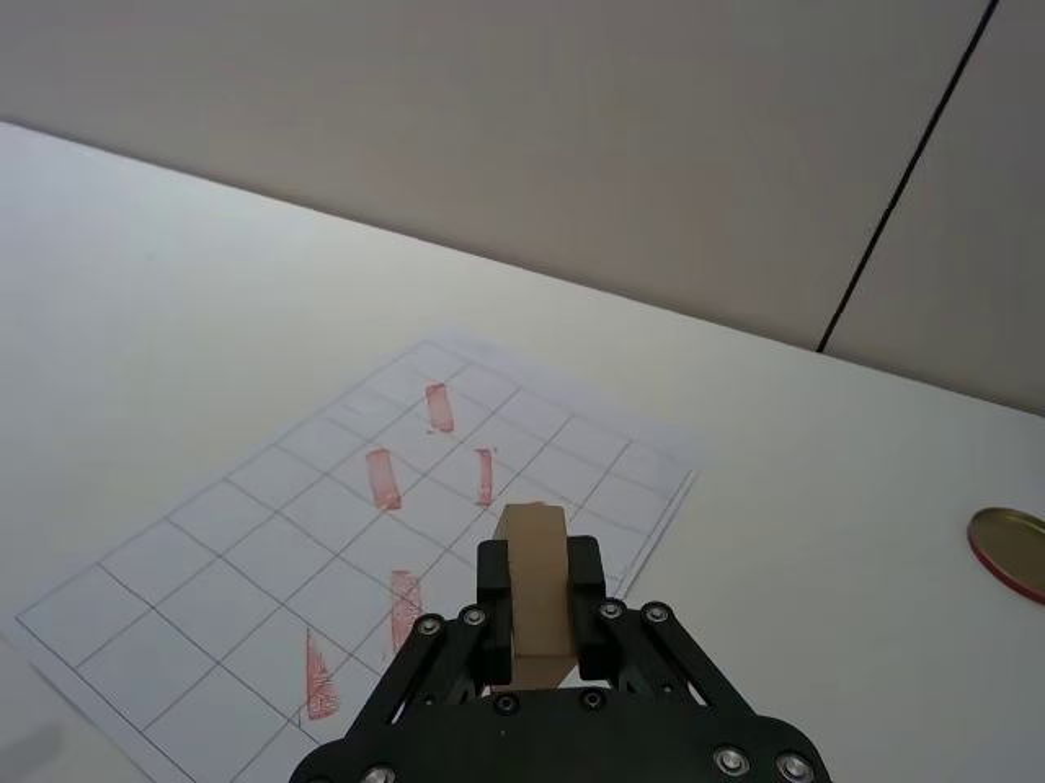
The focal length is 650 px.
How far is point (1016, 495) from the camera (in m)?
0.394
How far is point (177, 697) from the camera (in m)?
0.240
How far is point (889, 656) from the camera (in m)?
0.294
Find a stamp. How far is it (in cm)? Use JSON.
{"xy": [534, 557], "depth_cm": 16.8}
